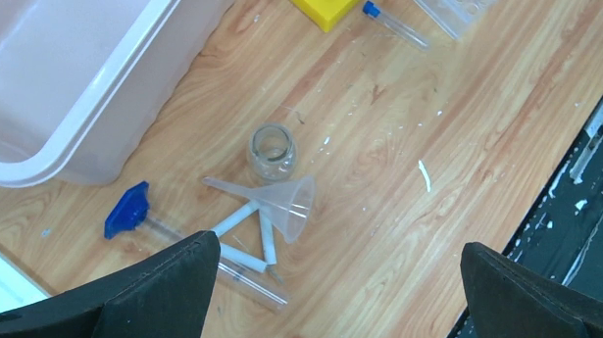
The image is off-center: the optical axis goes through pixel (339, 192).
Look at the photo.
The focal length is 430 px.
1. Measured from the gripper fingertips, where does the funnel sit? Use mm and the camera axes x forward, y left, z up, and give x, y, z.
(230, 48, 13)
